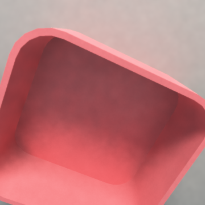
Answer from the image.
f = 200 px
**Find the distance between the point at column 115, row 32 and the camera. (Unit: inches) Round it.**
Depth: 4 inches.

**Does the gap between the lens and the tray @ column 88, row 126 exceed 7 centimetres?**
yep

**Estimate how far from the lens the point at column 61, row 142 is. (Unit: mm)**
The depth is 131 millimetres.

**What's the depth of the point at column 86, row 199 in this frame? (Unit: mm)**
Somewhere near 121 millimetres.

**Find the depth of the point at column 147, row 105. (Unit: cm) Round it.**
The point at column 147, row 105 sits about 12 centimetres away.

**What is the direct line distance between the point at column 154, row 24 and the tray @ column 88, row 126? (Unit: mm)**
Around 72 millimetres.

